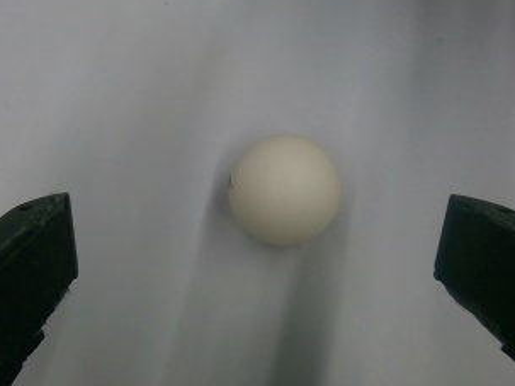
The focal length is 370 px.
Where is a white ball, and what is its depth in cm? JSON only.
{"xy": [284, 189], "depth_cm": 12.1}
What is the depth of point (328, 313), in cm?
14.4
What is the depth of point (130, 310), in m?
0.151
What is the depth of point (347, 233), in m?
0.152
